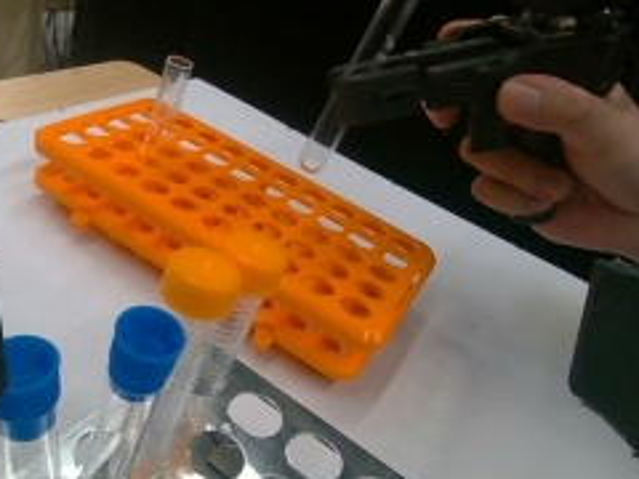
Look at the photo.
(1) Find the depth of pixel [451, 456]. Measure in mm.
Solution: About 312 mm.
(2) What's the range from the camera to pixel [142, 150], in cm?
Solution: About 36.1 cm.
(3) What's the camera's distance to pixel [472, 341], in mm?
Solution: About 406 mm.
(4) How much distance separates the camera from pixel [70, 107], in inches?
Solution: About 19.0 in.
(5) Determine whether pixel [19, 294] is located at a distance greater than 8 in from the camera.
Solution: Yes.
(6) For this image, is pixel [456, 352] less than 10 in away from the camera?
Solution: No.
